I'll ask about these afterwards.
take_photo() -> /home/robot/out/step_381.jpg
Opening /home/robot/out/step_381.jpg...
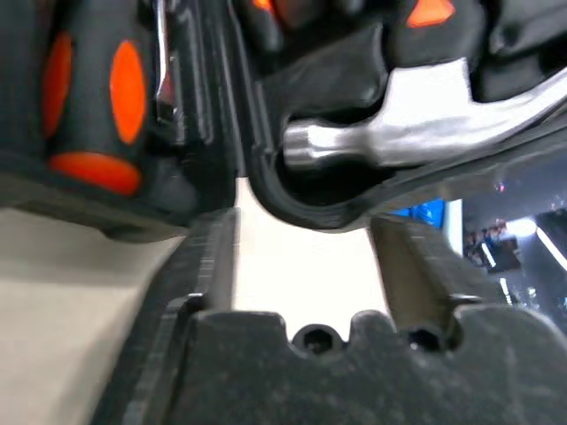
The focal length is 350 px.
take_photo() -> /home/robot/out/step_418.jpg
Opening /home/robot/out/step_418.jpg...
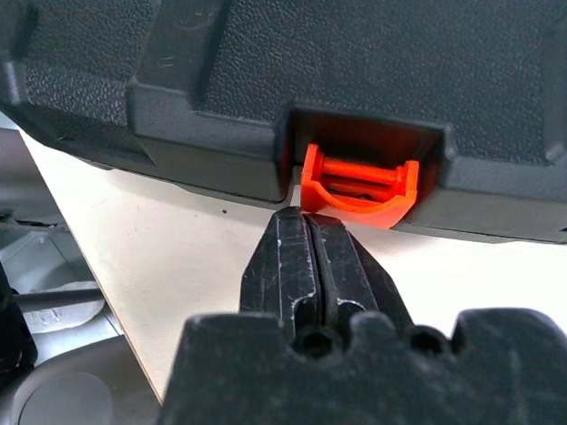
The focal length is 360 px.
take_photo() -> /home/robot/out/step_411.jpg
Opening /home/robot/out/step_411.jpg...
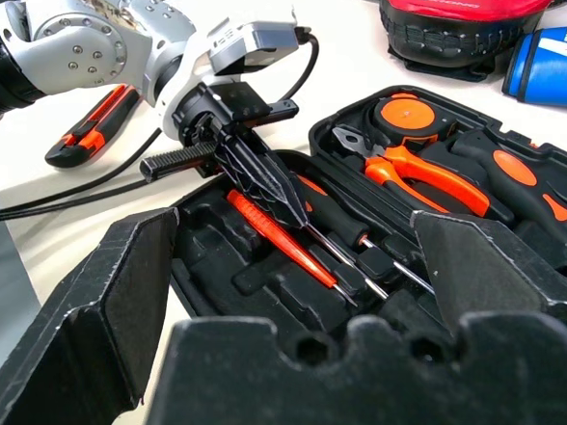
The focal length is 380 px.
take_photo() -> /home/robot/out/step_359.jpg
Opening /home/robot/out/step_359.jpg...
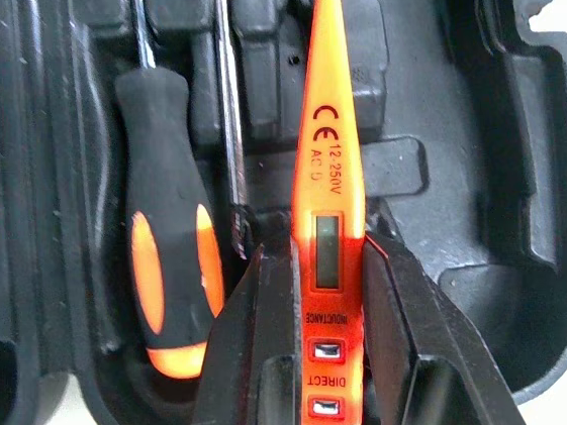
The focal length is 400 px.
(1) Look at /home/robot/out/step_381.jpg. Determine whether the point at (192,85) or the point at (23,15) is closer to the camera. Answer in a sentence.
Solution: Measured from the camera, the closer of the point at (192,85) and the point at (23,15) is the point at (23,15).
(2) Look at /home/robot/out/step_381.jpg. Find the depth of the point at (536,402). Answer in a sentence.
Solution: In camera coordinates, the point at (536,402) has a depth of 1.8 inches.
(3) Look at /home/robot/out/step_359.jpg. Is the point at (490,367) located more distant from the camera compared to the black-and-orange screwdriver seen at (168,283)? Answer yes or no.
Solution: no
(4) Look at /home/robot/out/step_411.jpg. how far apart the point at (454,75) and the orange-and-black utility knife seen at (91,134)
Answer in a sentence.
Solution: The distance separating the point at (454,75) and the orange-and-black utility knife seen at (91,134) is roughly 15.0 inches.
